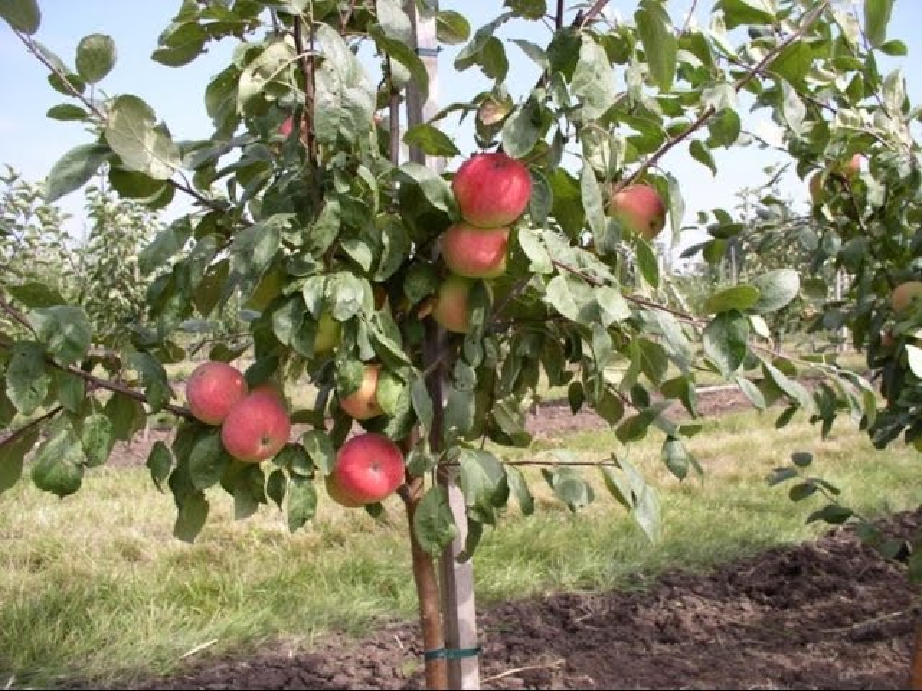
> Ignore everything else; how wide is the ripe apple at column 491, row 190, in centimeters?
around 7.4 cm
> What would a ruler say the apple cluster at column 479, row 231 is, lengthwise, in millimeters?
around 179 mm
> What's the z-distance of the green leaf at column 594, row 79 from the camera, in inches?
around 50.4 in
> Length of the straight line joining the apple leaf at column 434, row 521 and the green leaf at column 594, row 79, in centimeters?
around 45.5 cm
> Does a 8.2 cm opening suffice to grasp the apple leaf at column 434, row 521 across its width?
yes
